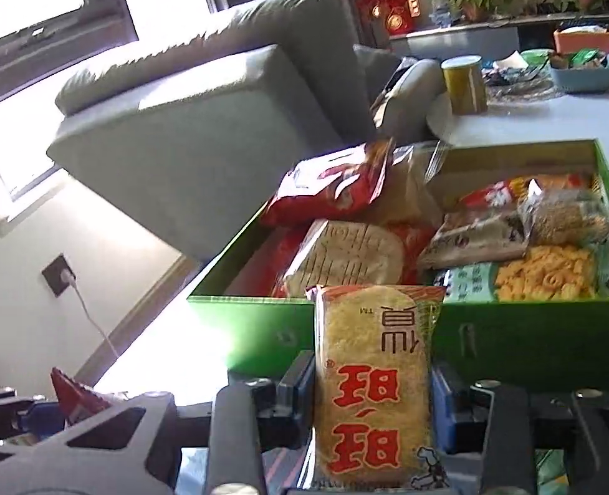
Query: I need the depth offset of the green box at (x=547, y=336) relative to the green pea packet at (x=551, y=474), please.
[1] 1.2 inches
[2] 10.1 inches
[3] 2.4 inches
[4] 4.9 inches
Result: 1
Query: Could you estimate how far the yellow rice cracker pack at (x=374, y=386) is from the camera?
[1] 4.5 inches
[2] 3.1 inches
Result: 1
Query: How far is the yellow rice cracker pack at (x=374, y=386) away from the green pea packet at (x=551, y=474)?
[1] 4.9 inches
[2] 7.4 inches
Result: 1
